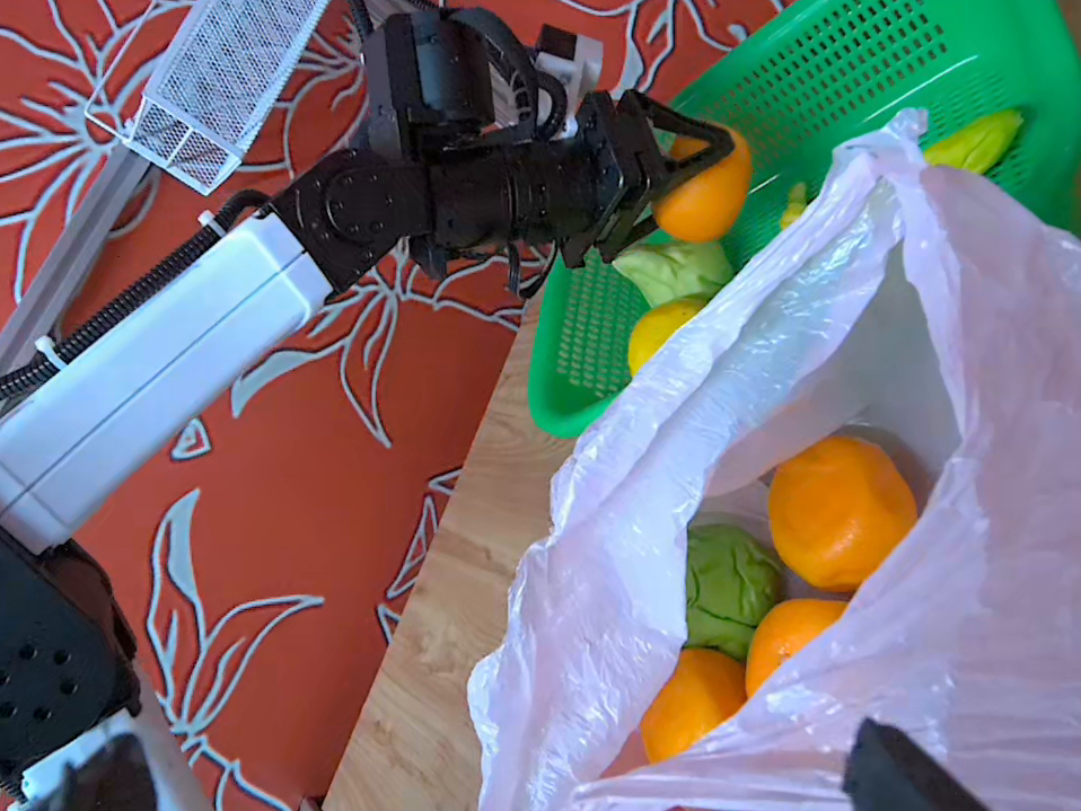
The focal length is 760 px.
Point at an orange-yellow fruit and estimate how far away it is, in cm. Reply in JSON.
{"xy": [842, 499], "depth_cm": 37.5}
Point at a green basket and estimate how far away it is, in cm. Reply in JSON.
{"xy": [932, 28], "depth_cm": 50.8}
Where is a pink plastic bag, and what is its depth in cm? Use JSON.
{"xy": [1075, 640], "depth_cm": 15.6}
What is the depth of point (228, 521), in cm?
73.6
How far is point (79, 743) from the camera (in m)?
0.332
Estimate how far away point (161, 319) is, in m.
0.360
